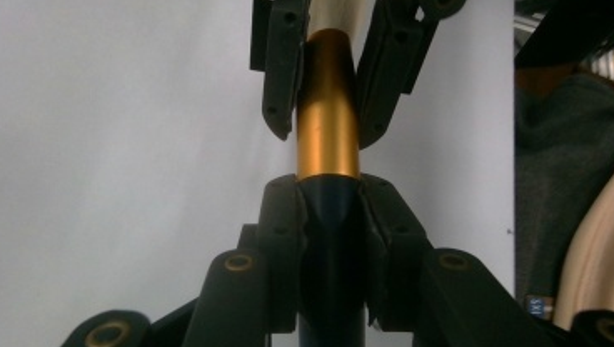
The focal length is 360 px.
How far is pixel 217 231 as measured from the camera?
0.139 meters

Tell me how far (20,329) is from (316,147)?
0.382ft

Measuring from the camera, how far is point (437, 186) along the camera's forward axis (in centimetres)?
16.5

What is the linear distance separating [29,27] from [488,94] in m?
0.217

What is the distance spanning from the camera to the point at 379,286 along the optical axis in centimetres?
7.3

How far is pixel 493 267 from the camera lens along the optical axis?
156 millimetres

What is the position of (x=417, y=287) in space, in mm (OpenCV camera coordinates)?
(21, 22, 70)

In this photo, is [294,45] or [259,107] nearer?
[294,45]

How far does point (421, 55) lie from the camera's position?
9.5cm

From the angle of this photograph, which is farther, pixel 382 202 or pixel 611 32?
pixel 611 32

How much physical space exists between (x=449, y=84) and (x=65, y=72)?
0.583ft

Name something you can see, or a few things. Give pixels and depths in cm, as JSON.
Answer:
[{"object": "dark handle", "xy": [331, 232], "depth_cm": 8.0}, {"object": "gold ferrule", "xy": [326, 107], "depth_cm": 8.8}]

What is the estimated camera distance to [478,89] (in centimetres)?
18.9

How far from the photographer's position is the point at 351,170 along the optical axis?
0.085 m

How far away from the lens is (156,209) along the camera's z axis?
5.38 inches

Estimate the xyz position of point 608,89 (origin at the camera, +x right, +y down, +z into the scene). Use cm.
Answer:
(19.6, -5.5, 24.3)

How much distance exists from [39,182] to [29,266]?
3.1 cm

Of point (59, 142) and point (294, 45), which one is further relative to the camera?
point (59, 142)
